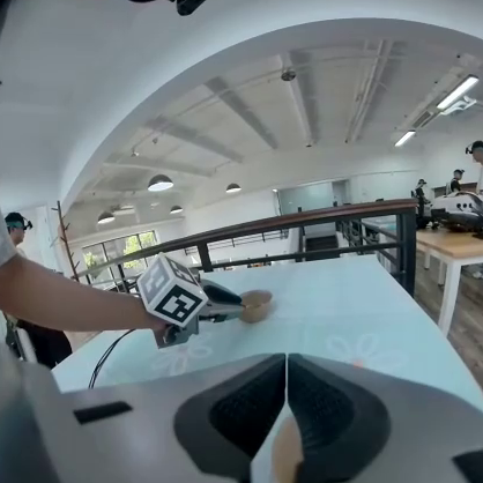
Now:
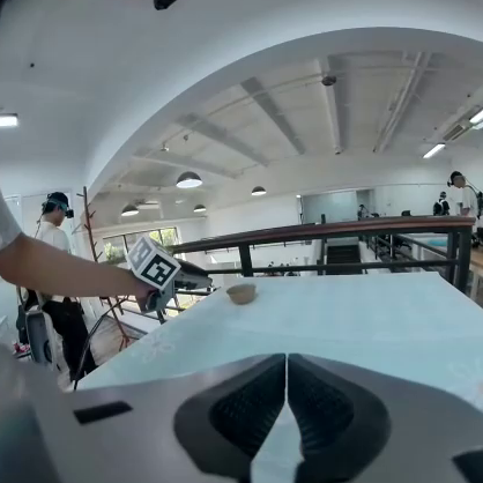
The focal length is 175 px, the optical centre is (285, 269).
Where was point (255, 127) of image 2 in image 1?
[225, 125]
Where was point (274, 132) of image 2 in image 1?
[244, 128]
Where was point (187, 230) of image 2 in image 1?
[165, 232]
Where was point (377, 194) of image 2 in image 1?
[352, 184]
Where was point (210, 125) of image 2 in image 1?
[180, 126]
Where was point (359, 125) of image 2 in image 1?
[329, 117]
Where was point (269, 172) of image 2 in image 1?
[243, 169]
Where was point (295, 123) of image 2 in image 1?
[264, 118]
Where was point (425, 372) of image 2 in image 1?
[300, 343]
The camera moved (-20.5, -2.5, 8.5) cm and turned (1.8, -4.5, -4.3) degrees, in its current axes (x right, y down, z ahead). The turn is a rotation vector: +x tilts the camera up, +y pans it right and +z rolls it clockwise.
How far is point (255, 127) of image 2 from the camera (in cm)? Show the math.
Match in image 1: (225, 125)
Lens distortion: too large to triangulate
Depth ~ 377.5 cm
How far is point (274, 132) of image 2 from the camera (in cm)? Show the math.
Match in image 1: (244, 128)
Lens distortion: too large to triangulate
Depth ~ 410.3 cm
